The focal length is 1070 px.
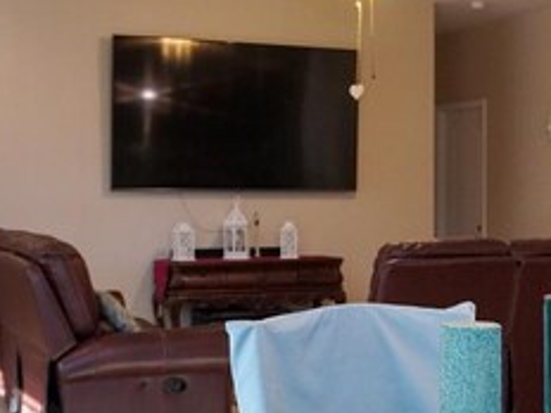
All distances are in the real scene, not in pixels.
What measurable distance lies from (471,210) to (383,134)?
2008 mm

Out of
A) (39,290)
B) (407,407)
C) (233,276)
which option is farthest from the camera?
(233,276)

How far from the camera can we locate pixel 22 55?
7.45m

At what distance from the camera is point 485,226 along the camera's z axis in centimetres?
968

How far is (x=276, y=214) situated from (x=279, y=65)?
3.64 feet

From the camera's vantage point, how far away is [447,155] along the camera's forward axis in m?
10.4

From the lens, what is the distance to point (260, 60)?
25.9 feet

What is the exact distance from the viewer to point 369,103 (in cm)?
826

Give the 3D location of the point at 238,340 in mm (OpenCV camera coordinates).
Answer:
(-63, 235, 1886)

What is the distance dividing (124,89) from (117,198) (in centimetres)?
77

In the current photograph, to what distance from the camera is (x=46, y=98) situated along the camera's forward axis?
24.6 feet

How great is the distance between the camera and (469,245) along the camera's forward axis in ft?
15.7

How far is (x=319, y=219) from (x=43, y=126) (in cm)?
211

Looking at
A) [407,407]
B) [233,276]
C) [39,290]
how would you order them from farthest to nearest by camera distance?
[233,276] → [39,290] → [407,407]

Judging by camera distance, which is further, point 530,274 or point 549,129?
point 549,129

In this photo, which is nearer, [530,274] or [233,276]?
[530,274]

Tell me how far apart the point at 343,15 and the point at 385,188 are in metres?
1.37

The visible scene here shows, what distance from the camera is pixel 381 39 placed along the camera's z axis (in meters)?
8.29

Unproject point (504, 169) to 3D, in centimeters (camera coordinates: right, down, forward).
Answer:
(203, -33, 936)

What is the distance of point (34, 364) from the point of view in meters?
5.18

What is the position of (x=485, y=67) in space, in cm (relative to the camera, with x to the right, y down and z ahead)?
(191, -126, 966)

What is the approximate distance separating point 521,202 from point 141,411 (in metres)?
5.17

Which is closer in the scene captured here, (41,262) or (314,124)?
(41,262)
